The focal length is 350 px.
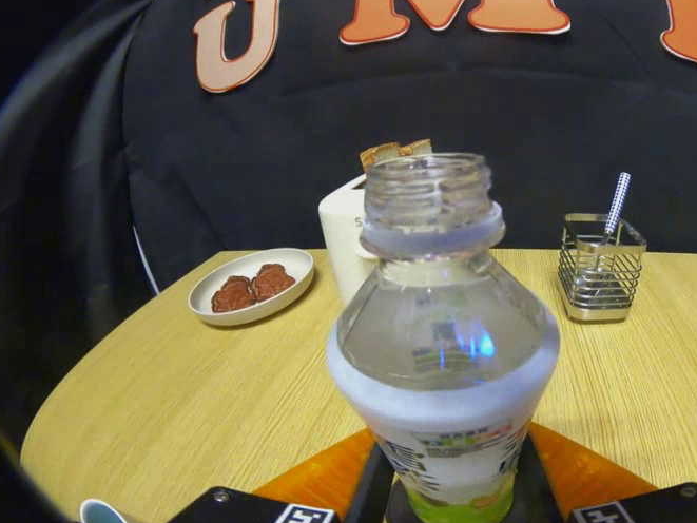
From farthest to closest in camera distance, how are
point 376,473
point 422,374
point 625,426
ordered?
point 625,426, point 376,473, point 422,374

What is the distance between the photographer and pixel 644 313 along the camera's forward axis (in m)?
0.25

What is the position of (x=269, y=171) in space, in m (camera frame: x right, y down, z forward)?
(-0.167, -0.203, 0.663)

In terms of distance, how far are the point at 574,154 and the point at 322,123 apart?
0.41m

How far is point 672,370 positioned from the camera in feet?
0.58

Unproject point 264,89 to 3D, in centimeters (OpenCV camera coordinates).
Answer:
(-19.2, -37.6, 58.4)

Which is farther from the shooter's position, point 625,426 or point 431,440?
point 625,426

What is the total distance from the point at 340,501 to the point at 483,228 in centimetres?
9.8

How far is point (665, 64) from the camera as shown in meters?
0.25

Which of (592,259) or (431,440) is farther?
(592,259)

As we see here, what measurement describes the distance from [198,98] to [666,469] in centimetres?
100.0

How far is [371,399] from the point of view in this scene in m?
0.07

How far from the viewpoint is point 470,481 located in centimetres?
8.4

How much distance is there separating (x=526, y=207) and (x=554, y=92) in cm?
20.5

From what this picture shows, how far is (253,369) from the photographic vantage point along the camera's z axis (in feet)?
1.12

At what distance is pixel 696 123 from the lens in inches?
10.31

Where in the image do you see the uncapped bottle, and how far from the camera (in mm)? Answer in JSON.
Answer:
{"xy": [445, 356], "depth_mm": 66}

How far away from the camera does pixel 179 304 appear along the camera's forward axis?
0.55 m
